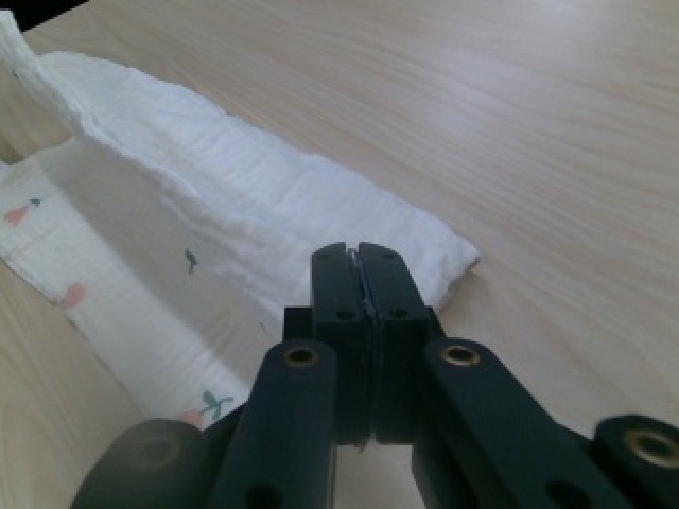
From this vantage point, how far off is the point at (408, 66)?
=> 31.1 cm
Depth difference? the point at (187, 83) vs. the point at (43, 208).
=> 6.9 cm
Can you measure the point at (291, 143) to the point at (408, 66)?
=> 10.1 cm
Camera distance of the point at (493, 461)?
=> 5.2 cm
Check: the point at (370, 412) nearer than 18 cm to camera? Answer yes or no.
=> Yes
Which one's nearer, the point at (58, 387) or the point at (291, 143)?
=> The point at (58, 387)
